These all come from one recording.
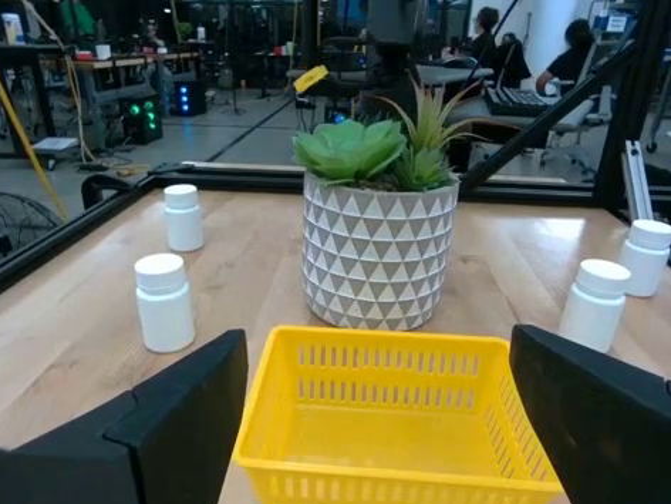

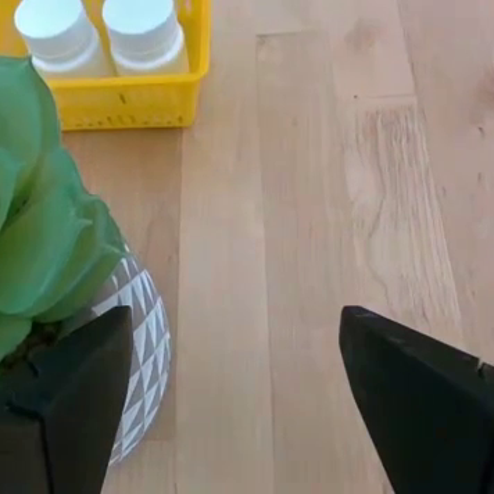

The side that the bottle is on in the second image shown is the left.
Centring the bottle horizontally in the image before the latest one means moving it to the left.
